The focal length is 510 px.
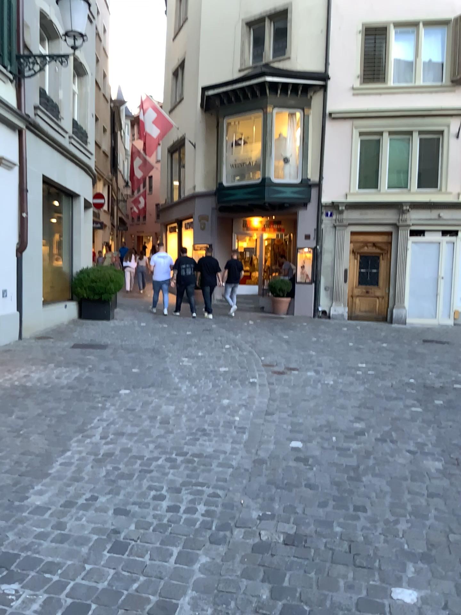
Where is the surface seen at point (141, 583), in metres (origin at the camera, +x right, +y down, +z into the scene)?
(-0.35, 1.12, 2.03)

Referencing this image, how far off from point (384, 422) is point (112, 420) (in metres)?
2.13

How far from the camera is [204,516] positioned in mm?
2568

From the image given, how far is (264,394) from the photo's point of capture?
4977mm

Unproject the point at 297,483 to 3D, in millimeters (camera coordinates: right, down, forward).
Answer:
(395, 1054, 2975)

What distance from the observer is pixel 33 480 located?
2887mm

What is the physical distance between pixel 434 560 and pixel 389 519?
1.16ft

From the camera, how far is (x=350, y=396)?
4895 millimetres

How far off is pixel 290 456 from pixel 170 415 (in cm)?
120

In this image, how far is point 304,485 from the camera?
9.66ft

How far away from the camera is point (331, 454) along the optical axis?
343 centimetres

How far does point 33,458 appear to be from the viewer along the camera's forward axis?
10.4ft

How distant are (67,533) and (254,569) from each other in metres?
0.88

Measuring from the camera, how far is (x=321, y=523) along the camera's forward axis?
2.51 metres

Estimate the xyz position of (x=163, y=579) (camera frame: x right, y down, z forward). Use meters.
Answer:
(-0.27, 1.12, 2.07)

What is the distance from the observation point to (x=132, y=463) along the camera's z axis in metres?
3.17
